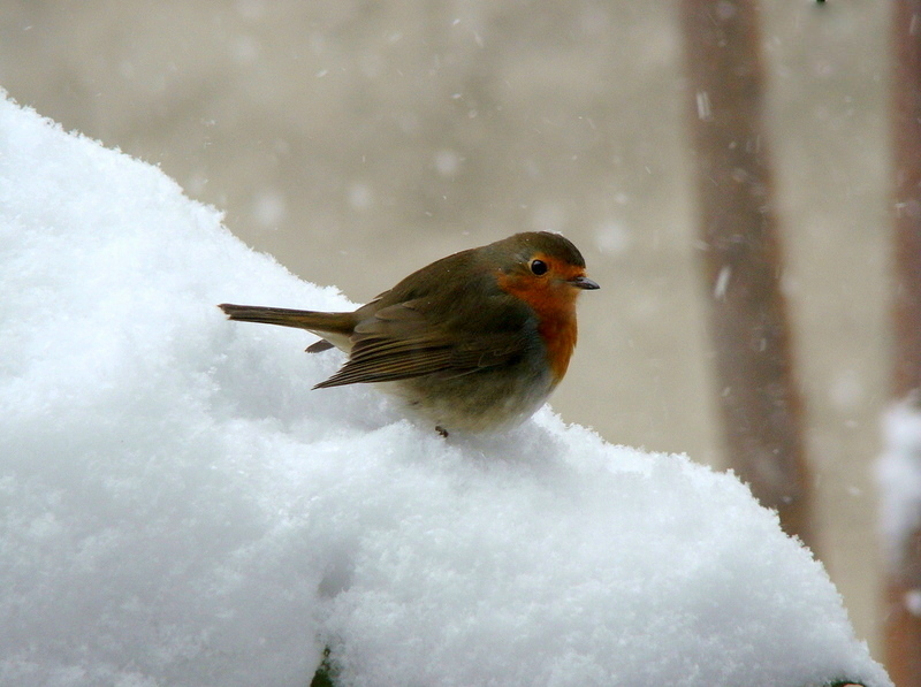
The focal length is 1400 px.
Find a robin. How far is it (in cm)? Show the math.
Position in the image: (461, 331)
Edge pixels: (229, 318), (595, 287)
Apparent size = √((595 − 229)² + (318 − 287)²) = 367 px
Real size ≈ 13.0 cm
Depth = focal length × real size / apparent size = 1400 × 13.0 / 367 = 49.6 cm
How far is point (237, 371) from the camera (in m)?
0.395
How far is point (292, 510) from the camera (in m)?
0.360
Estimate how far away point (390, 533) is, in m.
0.364
